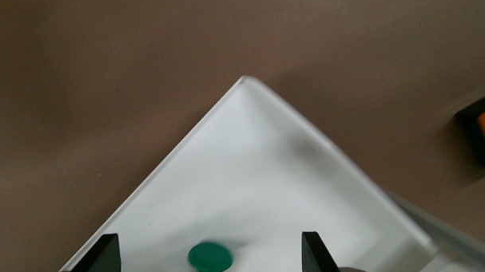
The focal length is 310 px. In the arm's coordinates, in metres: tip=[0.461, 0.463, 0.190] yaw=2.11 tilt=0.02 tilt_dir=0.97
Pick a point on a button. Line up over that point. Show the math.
Button: pixel (210, 266)
Going straight down, the gripper lands at: (217, 171)
Offset right in the image ≈ -0.008 m
Offset up in the image ≈ -0.093 m
Image right, in the arm's axes = (cos(yaw), sin(yaw)) = (cos(2.11), sin(2.11)) = (-0.513, 0.858)
Image up, in the arm's axes = (-sin(yaw), cos(yaw)) = (-0.858, -0.513)
Move = offset right × image right + offset up × image up = -0.008 × (-0.513, 0.858) + (-0.093) × (-0.858, -0.513) = (0.084, 0.041) m
Target = tip + move = (0.461, 0.463) + (0.084, 0.041) = (0.545, 0.504) m
Length of the move = √(0.084² + 0.041²) = 0.093 m
Lined up to begin with (within 0.02 m)? 0.093 ≥ 0.02, so no
